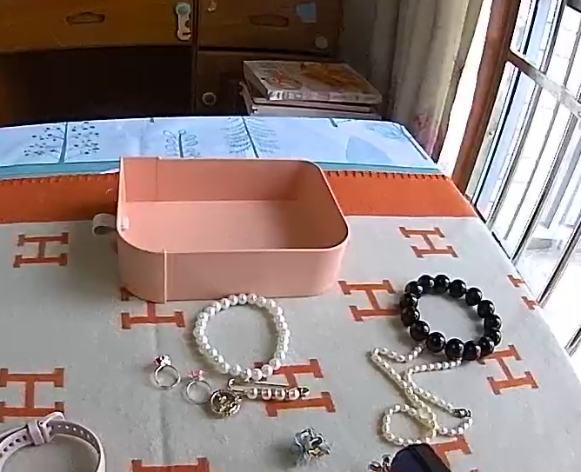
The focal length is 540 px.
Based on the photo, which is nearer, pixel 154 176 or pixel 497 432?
pixel 497 432

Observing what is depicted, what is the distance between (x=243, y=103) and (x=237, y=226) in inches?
28.72

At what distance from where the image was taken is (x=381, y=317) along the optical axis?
0.409 m

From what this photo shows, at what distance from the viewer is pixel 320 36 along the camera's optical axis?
1.220 metres

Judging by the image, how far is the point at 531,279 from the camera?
1074mm

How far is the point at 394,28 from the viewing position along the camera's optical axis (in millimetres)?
1060

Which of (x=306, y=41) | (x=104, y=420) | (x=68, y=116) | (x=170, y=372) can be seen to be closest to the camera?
(x=104, y=420)

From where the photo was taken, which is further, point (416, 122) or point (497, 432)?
point (416, 122)

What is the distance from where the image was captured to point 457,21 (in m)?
0.780

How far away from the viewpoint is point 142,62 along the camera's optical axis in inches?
55.77

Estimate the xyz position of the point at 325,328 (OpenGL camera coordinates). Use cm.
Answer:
(2.7, -6.7, -39.2)

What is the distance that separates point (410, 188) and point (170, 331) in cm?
32.2

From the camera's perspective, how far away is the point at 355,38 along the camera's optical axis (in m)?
1.213

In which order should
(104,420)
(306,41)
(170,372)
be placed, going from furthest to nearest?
(306,41)
(170,372)
(104,420)

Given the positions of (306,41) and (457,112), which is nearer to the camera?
(457,112)

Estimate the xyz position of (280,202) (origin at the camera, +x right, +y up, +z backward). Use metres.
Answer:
(-0.009, 0.032, -0.506)

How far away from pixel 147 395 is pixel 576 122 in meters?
0.848

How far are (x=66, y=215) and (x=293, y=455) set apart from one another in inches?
11.54

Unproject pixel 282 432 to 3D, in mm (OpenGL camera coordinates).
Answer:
(-2, -120, -315)

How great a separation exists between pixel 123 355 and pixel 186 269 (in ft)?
0.248

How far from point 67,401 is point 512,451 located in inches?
11.95

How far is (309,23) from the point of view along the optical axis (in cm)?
119.4

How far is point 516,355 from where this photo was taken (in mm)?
401
